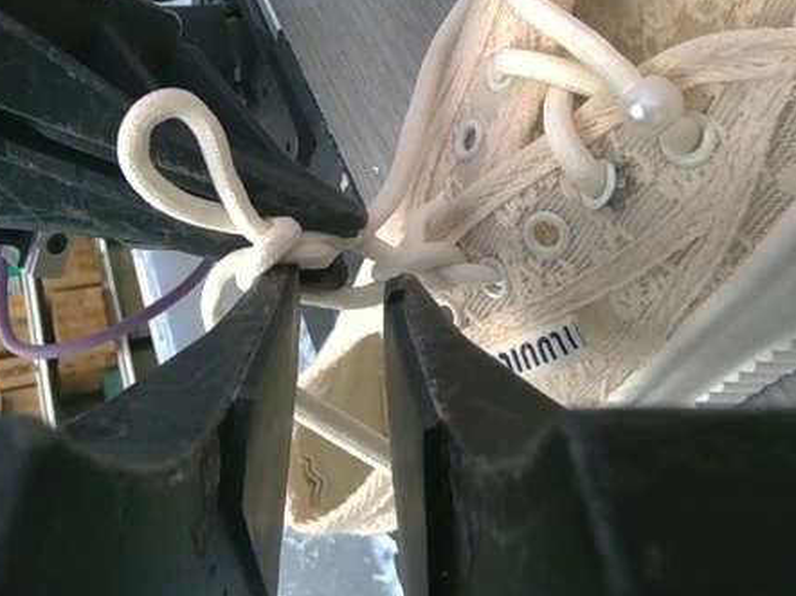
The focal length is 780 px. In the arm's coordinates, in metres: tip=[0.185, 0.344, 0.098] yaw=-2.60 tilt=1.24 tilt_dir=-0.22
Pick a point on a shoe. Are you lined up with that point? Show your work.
Shoe: at (775, 76)
Where the gripper would land, going straight down: (440, 270)
Gap right in the image ≈ 0.061 m
Gap up in the image ≈ 0.039 m
Image right, in the arm's axes = (cos(yaw), sin(yaw)) = (cos(-2.60), sin(-2.60)) = (-0.857, -0.516)
Image up, in the arm's axes = (-sin(yaw), cos(yaw)) = (0.516, -0.857)
Move = gap right × image right + gap up × image up = 0.061 × (-0.857, -0.516) + 0.039 × (0.516, -0.857) = (-0.032, -0.065) m
New position = tip + move = (0.185, 0.344) + (-0.032, -0.065) = (0.153, 0.279) m
Distance to move = √((-0.032)² + (-0.065)²) = 0.072 m
Lined up (within 0.02 m)? 0.072 ≥ 0.02, so no
